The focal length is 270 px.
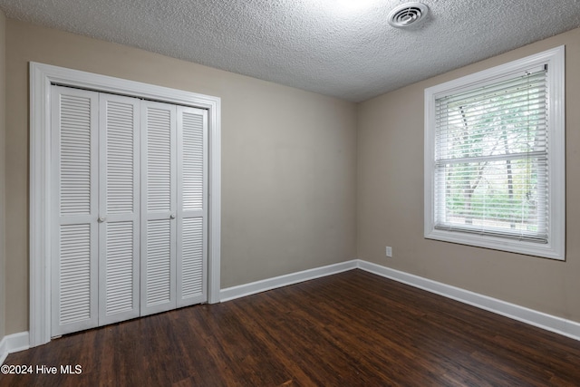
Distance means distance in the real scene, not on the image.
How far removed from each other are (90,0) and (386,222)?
143 inches

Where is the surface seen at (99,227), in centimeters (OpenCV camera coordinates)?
(-163, 30, 235)

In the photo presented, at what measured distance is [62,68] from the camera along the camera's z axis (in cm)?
216

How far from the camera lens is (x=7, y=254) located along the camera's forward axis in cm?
200

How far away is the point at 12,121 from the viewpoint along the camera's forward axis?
201 cm

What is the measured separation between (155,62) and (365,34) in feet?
6.22

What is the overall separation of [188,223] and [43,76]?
162 centimetres

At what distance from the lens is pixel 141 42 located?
2.36 m

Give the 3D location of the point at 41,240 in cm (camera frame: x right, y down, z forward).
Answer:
(-189, 36, 208)

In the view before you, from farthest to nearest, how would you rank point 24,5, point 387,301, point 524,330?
point 387,301 > point 524,330 > point 24,5

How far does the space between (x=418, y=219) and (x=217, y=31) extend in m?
2.88

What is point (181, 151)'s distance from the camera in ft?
8.88

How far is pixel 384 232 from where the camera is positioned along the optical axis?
12.1ft

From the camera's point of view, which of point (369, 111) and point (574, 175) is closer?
point (574, 175)

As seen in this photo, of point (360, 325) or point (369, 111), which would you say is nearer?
point (360, 325)

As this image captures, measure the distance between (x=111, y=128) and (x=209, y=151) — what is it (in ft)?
2.86

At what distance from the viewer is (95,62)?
2289 mm

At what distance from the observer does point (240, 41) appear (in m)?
2.33

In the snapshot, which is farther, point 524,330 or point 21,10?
point 524,330

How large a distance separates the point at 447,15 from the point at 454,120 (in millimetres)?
1291

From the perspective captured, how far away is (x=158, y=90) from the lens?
8.33 ft

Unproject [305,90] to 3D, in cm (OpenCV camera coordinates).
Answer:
(20, -132, 351)

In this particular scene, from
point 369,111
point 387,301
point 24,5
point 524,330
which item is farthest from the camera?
point 369,111
